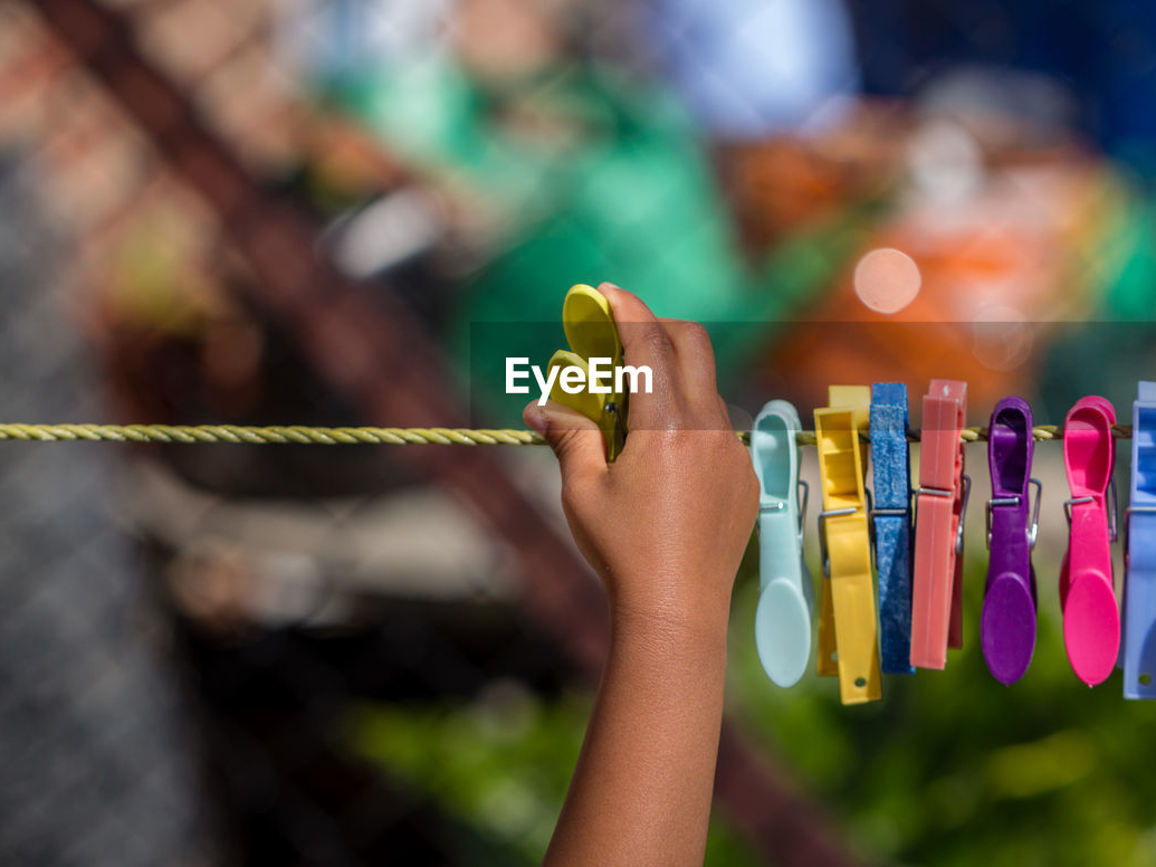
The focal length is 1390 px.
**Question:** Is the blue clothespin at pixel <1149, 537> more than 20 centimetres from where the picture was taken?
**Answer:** Yes

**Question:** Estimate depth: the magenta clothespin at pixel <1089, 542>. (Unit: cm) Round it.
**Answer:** 34 centimetres

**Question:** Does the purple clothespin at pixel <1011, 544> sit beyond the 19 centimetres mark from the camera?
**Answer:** Yes

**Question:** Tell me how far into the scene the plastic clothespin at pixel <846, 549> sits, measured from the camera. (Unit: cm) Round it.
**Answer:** 34 centimetres

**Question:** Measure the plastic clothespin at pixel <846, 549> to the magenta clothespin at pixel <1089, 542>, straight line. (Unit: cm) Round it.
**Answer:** 6 centimetres

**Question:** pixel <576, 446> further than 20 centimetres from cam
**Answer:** Yes

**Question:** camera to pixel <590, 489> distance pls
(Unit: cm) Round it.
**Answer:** 32 centimetres

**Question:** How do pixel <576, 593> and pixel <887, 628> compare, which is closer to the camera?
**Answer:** Pixel <887, 628>

